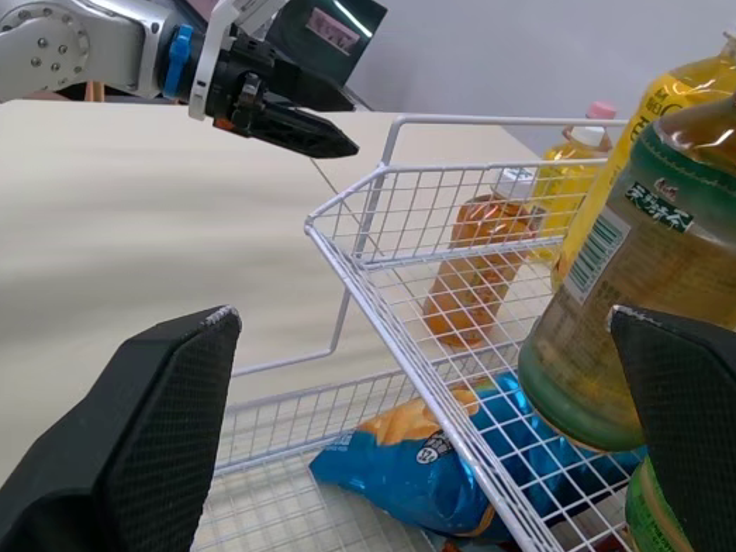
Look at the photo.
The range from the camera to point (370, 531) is 30.6 cm.
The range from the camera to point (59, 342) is 37.0 cm.
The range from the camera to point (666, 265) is 16.0 cm.
